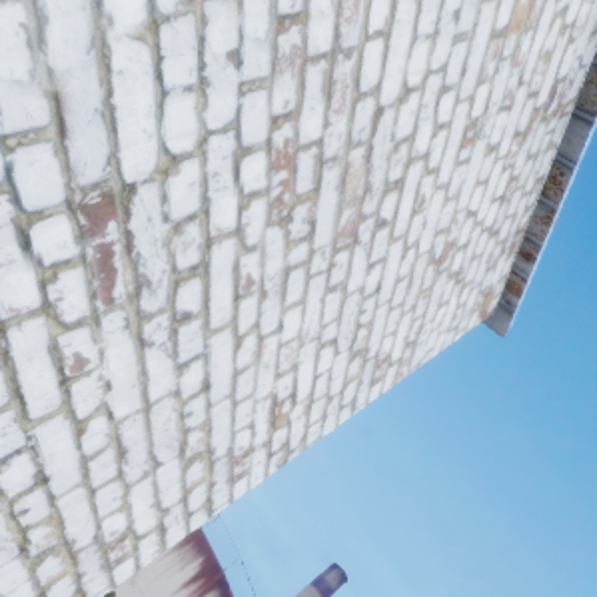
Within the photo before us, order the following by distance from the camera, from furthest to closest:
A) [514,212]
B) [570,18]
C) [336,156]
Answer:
[514,212], [570,18], [336,156]

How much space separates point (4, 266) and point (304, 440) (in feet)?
14.3

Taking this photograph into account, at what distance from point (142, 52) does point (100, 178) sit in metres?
0.68

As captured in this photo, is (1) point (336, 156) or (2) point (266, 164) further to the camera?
(1) point (336, 156)

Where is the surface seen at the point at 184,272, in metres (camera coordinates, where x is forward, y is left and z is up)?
(4.34, 0.71, 0.17)

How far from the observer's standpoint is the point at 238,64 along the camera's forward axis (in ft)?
12.0

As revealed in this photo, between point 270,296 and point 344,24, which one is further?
point 270,296

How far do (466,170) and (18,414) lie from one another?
432 cm

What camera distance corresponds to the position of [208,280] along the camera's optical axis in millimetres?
4541

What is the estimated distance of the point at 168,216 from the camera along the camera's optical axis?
397 centimetres

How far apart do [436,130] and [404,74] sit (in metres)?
0.85

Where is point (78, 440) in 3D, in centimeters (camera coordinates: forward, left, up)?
(461, 144, -96)

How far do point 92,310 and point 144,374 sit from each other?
2.67 feet

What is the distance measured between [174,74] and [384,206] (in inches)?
98.7

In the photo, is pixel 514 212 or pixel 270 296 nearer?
pixel 270 296

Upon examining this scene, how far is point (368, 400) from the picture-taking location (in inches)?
307

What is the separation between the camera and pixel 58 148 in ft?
10.7

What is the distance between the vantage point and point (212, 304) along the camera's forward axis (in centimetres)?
472

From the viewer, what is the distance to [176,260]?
4.23 meters

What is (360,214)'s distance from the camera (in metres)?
5.32

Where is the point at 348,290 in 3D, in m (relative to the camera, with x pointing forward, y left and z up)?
(5.91, -0.49, 0.08)

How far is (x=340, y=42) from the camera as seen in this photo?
404 centimetres

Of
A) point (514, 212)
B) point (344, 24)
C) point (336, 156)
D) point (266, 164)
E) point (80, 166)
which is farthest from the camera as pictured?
point (514, 212)
